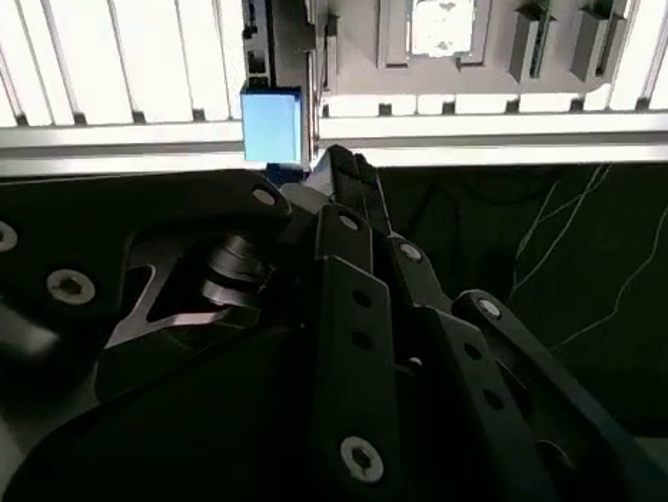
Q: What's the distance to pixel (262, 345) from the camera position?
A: Looks like 8.6 centimeters.
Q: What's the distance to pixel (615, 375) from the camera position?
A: Looks like 175.5 centimeters.
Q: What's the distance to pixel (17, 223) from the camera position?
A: Looks like 7.5 centimeters.
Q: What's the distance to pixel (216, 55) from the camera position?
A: Looks like 33.7 centimeters.
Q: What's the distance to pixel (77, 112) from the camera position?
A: Looks like 35.7 centimeters.
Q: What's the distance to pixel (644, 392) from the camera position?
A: Looks like 180.2 centimeters.
